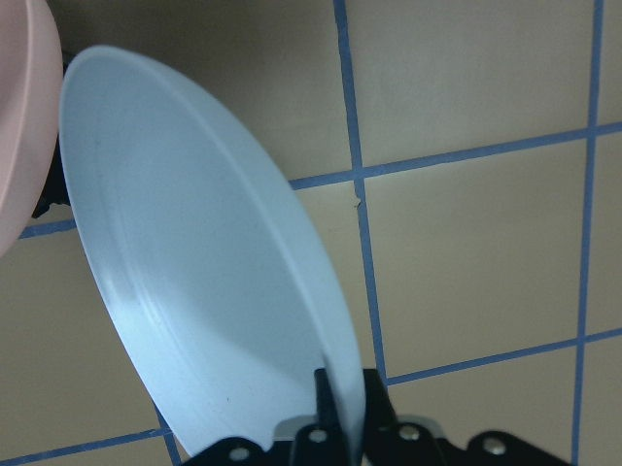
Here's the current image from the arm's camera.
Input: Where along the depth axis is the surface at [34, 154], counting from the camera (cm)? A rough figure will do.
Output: Around 24 cm.
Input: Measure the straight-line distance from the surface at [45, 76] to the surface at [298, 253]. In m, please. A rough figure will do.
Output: Just about 0.20 m.
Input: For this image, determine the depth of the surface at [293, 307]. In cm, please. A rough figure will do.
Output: 20 cm, roughly.
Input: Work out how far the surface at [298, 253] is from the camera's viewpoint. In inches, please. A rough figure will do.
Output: That's 5 in.
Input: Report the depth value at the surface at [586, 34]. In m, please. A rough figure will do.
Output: About 0.41 m.
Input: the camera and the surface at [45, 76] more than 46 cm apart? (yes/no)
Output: No
